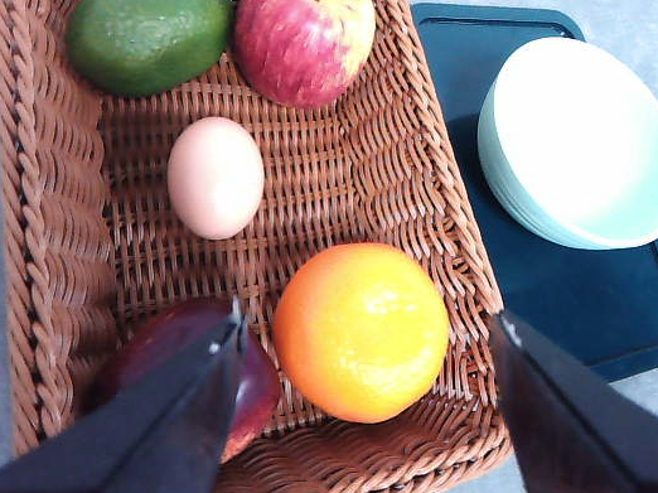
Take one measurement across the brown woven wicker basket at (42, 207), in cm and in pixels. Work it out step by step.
Actual span ≈ 19.8 cm
Edge pixels: (3, 205), (460, 179)
Span in pixels = √((460 - 3)² + (205 - 179)²) = 458 px
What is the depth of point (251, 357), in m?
0.218
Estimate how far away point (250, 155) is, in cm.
27.0
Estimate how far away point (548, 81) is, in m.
0.394
